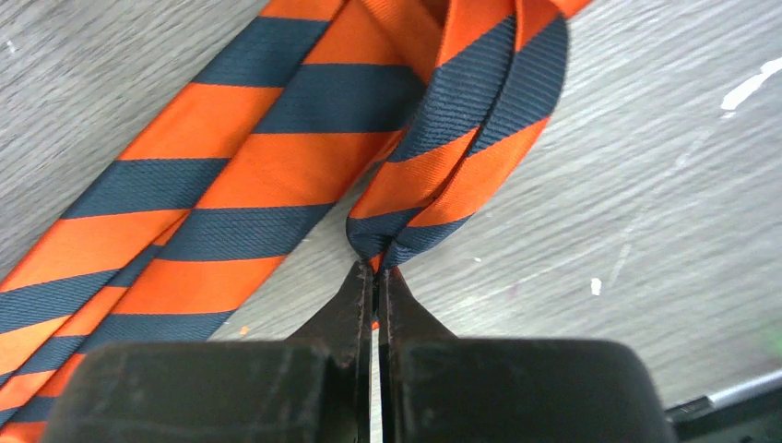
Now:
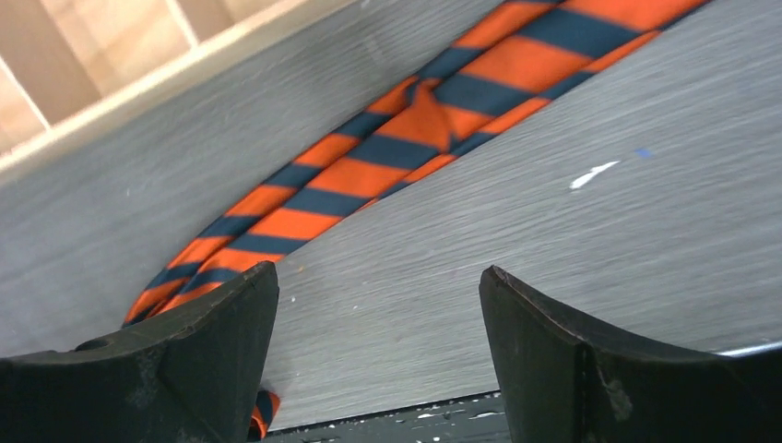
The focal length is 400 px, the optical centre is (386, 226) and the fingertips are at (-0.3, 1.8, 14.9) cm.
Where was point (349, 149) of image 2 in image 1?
[265, 113]
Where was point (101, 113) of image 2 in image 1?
out of view
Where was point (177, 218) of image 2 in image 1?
out of view
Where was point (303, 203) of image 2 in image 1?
[203, 242]
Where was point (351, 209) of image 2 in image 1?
[297, 236]
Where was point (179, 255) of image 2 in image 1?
out of view
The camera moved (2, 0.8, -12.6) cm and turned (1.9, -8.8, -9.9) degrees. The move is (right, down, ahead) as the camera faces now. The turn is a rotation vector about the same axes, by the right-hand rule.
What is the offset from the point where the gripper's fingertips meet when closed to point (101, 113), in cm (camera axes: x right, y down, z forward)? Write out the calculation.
Match in image 1: out of view, so can't triangulate
Estimated depth ≈ 21.6 cm
Right of the camera ≈ -15.6 cm
Down from the camera ≈ -6.2 cm
From the fingertips = (right, down, depth) − fingertips = (-15.6, -6.2, 21.6) − (-0.3, 1.8, 14.9) = (-15.3, -8.0, 6.7) cm
Would closing now pinch that exact spot? no
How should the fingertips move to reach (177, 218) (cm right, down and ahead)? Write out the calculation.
Match in image 1: out of view, so can't triangulate
Estimated depth ≈ 29.7 cm
Right of the camera = (x − centre x) × depth / focal length = (177 − 386) × 29.7 / 400 = -15.5 cm
Down from the camera = (y − centre y) × depth / focal length = (218 − 226) × 29.7 / 400 = -0.6 cm
From the fingertips = (right, down, depth) − fingertips = (-15.5, -0.6, 29.7) − (-0.3, 1.8, 14.9) = (-15.2, -2.4, 14.8) cm
Would closing now pinch that exact spot? no
